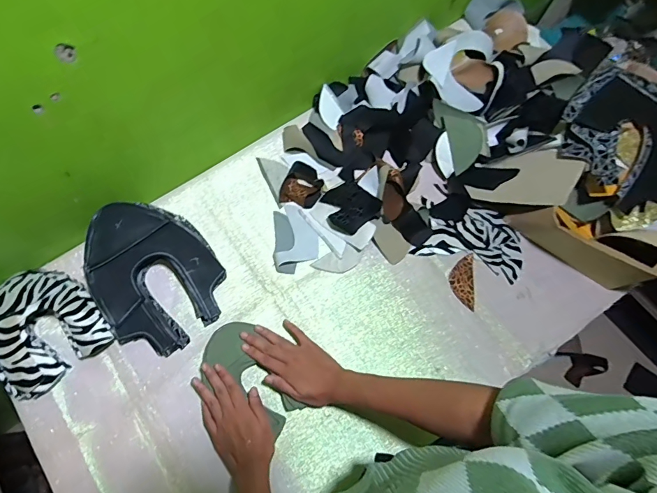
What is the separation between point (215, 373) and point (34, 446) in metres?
0.297

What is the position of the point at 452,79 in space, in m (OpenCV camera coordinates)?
(0.220, -0.302, 0.756)

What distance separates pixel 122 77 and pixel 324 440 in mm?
586

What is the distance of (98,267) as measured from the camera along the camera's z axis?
0.577 m

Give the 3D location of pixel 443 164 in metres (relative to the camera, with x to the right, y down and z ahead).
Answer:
(0.206, -0.150, 0.763)

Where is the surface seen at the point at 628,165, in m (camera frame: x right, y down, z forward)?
(0.480, -0.131, 0.706)

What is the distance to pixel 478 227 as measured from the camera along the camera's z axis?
0.754m

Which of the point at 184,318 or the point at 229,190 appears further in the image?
the point at 229,190

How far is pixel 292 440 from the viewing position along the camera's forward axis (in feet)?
2.026

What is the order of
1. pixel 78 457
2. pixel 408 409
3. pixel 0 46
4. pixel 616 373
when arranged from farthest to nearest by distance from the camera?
pixel 616 373, pixel 78 457, pixel 408 409, pixel 0 46

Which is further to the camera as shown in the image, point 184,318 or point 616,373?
point 616,373

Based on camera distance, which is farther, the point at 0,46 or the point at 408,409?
the point at 408,409

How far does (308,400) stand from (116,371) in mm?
315

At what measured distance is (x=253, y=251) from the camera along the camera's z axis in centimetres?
70.6

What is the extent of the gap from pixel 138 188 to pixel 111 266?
142 mm

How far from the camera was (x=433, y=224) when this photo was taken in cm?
75.1

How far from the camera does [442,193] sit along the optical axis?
0.773m

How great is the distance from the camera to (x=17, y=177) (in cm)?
48.9

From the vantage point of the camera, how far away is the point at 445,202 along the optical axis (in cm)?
76.5

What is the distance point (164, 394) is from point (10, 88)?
46.6 centimetres

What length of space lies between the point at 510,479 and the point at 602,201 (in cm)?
60.5

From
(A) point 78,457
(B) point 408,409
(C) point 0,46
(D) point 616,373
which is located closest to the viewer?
(C) point 0,46

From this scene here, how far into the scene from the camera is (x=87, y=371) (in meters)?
0.608
